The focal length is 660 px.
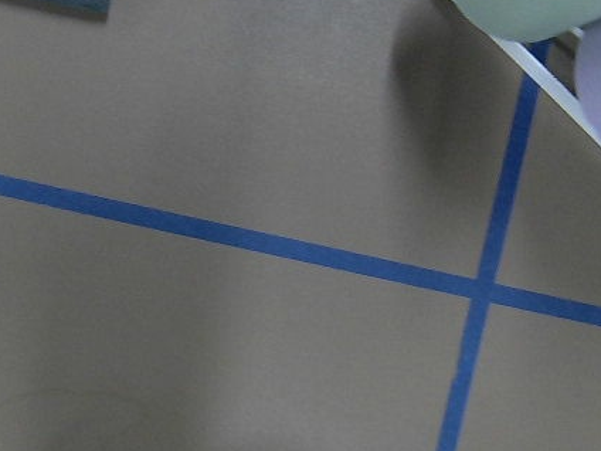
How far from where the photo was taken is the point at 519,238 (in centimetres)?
33.5

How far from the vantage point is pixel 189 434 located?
321 mm

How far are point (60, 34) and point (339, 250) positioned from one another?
17.4cm

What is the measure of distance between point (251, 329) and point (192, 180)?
0.262ft

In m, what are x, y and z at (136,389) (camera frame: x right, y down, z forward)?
(-0.081, 0.081, 0.320)

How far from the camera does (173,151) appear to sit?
326mm

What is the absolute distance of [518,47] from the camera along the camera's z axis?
0.33 metres

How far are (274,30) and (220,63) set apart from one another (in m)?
0.03

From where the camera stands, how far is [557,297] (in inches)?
13.20

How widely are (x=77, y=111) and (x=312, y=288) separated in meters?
0.15

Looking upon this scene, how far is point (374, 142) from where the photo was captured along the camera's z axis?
13.08 inches

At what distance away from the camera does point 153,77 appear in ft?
1.07

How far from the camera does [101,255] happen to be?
0.32 metres

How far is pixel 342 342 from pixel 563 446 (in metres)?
0.12

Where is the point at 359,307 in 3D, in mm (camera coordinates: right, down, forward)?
(30, 41, 329)

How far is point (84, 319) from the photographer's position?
1.050ft

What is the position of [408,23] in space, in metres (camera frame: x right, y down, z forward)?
(0.055, -0.102, 0.335)

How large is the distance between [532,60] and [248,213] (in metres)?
0.16
